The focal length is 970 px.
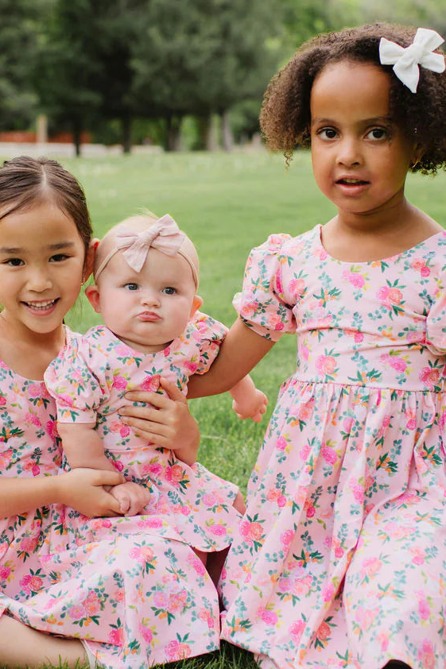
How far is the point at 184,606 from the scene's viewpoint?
237cm

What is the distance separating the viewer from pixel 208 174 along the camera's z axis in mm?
20060

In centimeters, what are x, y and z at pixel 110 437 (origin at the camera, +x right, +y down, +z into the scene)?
(-30, 27, 254)

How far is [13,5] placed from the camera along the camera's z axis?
87.9ft

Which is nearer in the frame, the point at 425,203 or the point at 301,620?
the point at 301,620

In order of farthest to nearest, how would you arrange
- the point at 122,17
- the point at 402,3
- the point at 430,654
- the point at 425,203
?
the point at 402,3 → the point at 122,17 → the point at 425,203 → the point at 430,654

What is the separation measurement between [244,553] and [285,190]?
13309 mm

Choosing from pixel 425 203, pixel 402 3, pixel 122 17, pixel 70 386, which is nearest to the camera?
pixel 70 386

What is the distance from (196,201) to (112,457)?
10973 mm

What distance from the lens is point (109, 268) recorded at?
246 centimetres

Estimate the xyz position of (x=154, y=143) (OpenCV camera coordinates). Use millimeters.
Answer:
(-3778, -10577, 53024)

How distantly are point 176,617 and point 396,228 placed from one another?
3.55 feet

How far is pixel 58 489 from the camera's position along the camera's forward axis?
242 cm

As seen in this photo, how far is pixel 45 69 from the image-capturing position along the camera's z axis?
3521cm

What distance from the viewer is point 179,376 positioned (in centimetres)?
257

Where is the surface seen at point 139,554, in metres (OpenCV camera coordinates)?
(-0.20, 0.53, 2.35)

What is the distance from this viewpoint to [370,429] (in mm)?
2299

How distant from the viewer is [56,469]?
259cm

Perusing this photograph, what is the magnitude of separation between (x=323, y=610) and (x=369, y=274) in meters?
0.79

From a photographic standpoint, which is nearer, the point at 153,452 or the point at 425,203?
the point at 153,452

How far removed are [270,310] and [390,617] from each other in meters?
0.83

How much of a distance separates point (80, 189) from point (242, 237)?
278 inches
